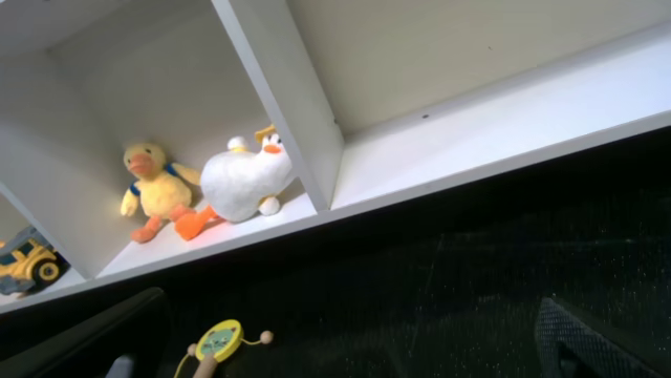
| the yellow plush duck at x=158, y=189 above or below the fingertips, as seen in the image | above |
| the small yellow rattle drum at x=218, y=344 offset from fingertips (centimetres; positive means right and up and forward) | (-11.7, -21.7, 15.5) |
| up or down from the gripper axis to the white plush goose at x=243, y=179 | down |
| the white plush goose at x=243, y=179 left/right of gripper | left |
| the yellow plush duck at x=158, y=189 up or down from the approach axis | down |
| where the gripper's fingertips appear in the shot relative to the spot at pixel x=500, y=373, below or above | above |
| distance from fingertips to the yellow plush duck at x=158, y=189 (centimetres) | 42.1 |
